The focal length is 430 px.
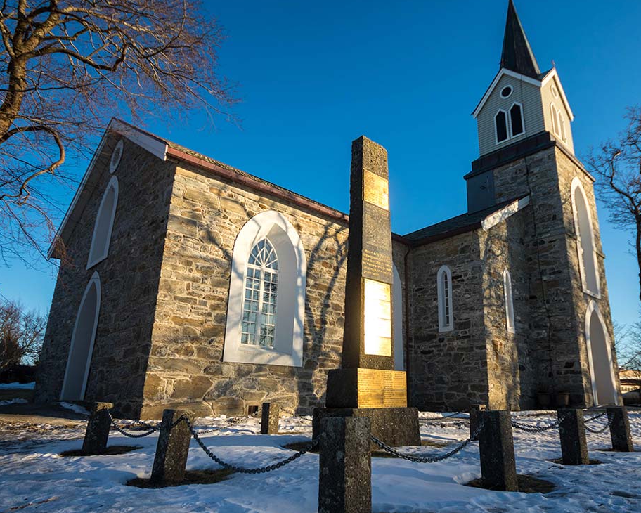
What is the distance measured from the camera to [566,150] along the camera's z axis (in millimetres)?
16445

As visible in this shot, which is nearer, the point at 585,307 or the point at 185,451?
the point at 185,451

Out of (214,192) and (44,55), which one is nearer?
(44,55)

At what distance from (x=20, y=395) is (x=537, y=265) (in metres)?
18.7

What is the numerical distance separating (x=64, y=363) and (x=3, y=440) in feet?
23.2

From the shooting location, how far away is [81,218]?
15.3 meters

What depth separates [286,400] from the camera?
999 centimetres

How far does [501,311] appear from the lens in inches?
505

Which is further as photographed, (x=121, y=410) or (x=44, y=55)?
(x=121, y=410)

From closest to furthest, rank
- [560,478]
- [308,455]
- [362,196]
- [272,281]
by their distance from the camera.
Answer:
[560,478] < [308,455] < [362,196] < [272,281]

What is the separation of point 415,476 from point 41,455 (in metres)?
4.41

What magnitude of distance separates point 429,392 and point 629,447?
7.26 metres

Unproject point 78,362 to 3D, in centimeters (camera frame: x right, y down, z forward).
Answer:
(-689, 305, 1265)

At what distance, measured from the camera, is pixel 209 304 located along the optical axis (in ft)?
30.6

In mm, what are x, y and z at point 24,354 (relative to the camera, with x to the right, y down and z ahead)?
(-19983, 6666, 30234)

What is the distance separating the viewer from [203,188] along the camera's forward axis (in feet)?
32.3

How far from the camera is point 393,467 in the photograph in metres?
4.25

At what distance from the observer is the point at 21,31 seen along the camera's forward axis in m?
7.14

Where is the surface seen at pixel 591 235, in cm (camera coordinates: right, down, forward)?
(1038, -82, 1578)

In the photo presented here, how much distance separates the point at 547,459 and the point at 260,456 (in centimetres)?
360

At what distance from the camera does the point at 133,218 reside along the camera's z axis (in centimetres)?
1093

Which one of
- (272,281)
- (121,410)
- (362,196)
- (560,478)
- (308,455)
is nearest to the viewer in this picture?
(560,478)

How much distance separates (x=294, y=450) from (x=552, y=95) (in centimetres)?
1962
